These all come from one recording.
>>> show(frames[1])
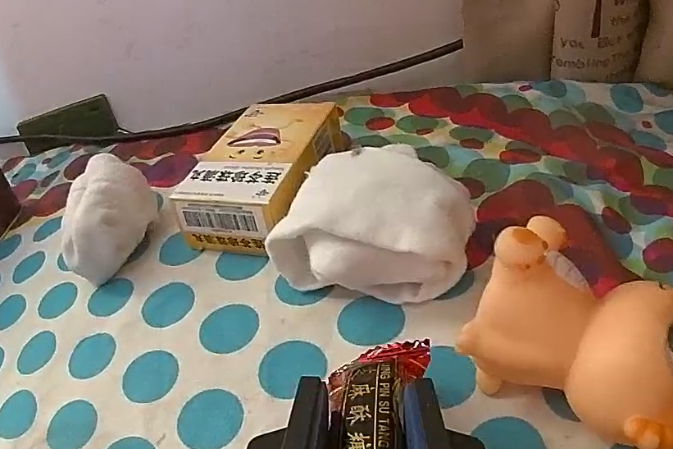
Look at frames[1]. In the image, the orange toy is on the right.
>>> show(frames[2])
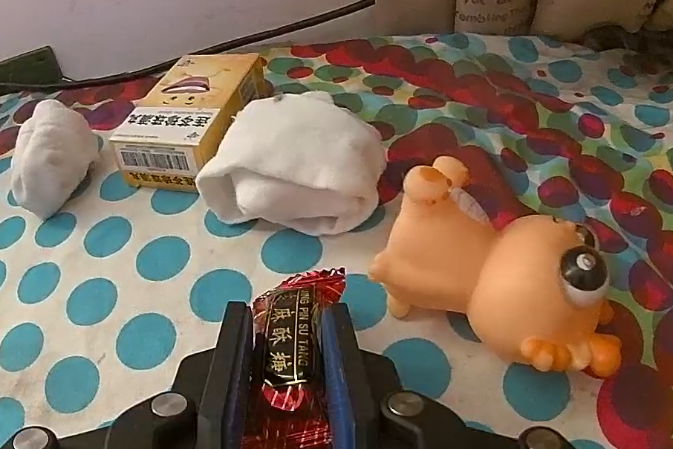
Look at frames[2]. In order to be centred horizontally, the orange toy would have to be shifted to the left.
